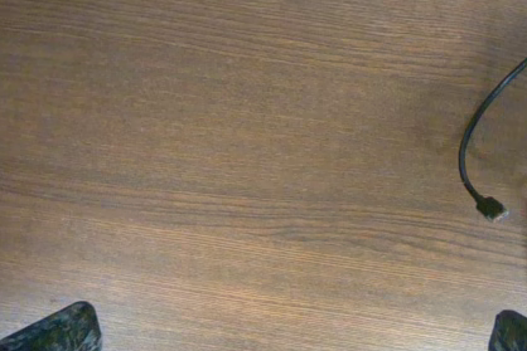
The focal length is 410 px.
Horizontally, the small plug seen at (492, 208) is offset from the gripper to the right.
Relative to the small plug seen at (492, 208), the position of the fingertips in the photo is lower.
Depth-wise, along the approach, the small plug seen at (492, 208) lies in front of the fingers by 10.4 in.
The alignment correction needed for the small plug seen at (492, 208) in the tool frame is 7.0 in right and 4.6 in down.
